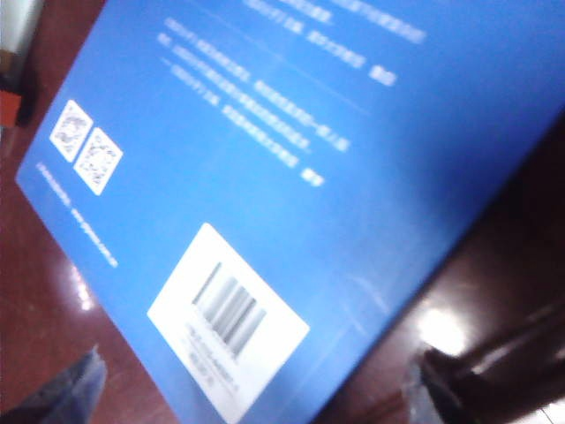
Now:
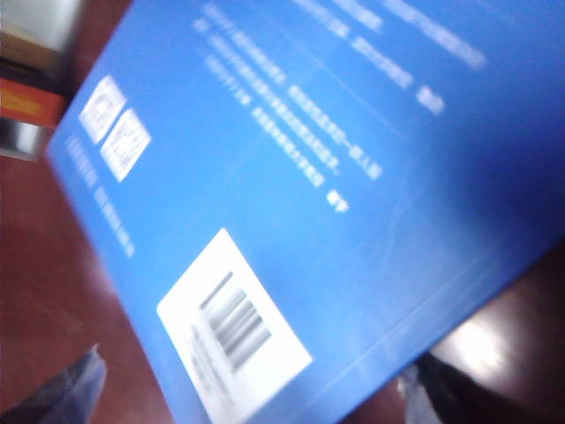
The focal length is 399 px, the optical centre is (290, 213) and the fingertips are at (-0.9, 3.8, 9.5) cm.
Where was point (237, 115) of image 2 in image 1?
[206, 115]
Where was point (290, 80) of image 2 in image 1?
[254, 77]
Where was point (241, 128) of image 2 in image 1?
[212, 127]
